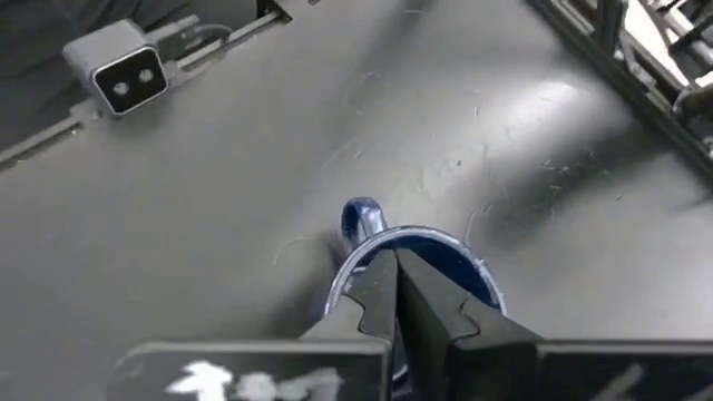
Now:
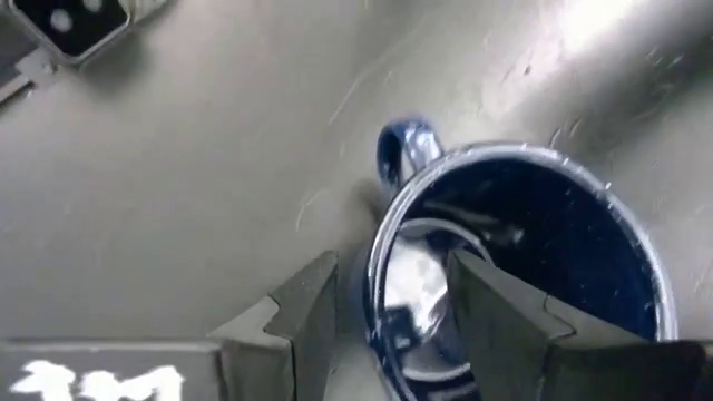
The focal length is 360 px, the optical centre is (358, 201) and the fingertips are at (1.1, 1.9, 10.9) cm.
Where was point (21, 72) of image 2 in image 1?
[73, 115]
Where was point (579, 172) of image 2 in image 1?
[466, 251]
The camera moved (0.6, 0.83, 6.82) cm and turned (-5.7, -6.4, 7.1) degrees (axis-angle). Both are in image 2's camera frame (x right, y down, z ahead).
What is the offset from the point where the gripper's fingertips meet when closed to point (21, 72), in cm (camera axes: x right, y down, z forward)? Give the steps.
In image 1: (73, 115)
Lens distortion: small
Corrected for the turn = (73, 115) rotated by (5.7, 6.4, -7.1) degrees = (118, 117)
Parallax in x = 118 - 21 = 97 px
Pixels from centre = 118 - 358 = -240 px
Depth = (focal length × move right - pixels from centre × move ahead) / parallax = (360 × 0.6 - (-240) × 6.82) / 97 = (216 - (-1636.8)) / 97 = 1852.8 / 97 = 19.1 cm
Right of the camera ≈ -18.1 cm
Down from the camera ≈ -6.9 cm
From the fingertips = (right, down, depth) - fingertips = (-18.1, -6.9, 19.1) - (1.1, 1.9, 10.9) = (-19.2, -8.8, 8.2) cm
Between the fingers? no
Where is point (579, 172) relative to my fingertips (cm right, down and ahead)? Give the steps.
In image 1: (466, 251)
Lens distortion: small
Corrected for the turn = (466, 251) rotated by (5.7, 6.4, -7.1) degrees = (514, 200)
Parallax in x = 514 - 579 = -65 px
Pixels from centre = 514 - 358 = 156 px
Depth = (focal length × move right - pixels from centre × move ahead) / parallax = (360 × 0.6 - 156 × 6.82) / (-65) = (216 - 1063.92) / (-65) = -847.92 / (-65) = 13.0 cm
Right of the camera = (x - centre x) × depth / focal length = (579 - 358) × 13.0 / 360 = 8.0 cm
Down from the camera = (y - centre y) × depth / focal length = (172 - 201) × 13.0 / 360 = -1.0 cm
From the fingertips = (right, down, depth) - fingertips = (8.0, -1.0, 13.0) - (1.1, 1.9, 10.9) = (6.9, -2.9, 2.1) cm
Between the fingers? no
